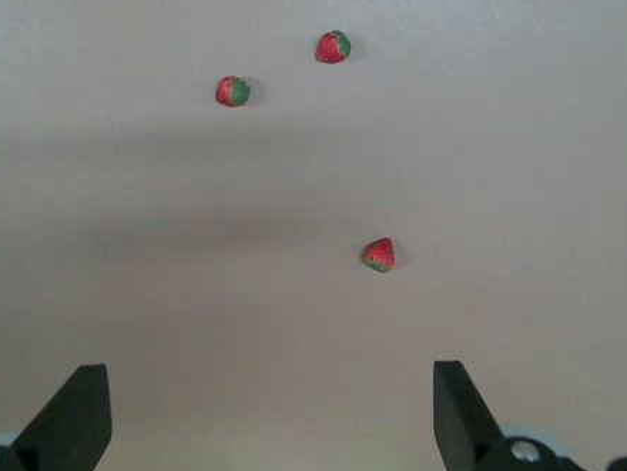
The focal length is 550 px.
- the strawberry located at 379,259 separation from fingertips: 43.8 cm
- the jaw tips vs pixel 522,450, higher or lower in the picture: higher
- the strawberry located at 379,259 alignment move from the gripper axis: 9.1 cm to the right; 8.5 cm down
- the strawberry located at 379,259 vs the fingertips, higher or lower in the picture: higher
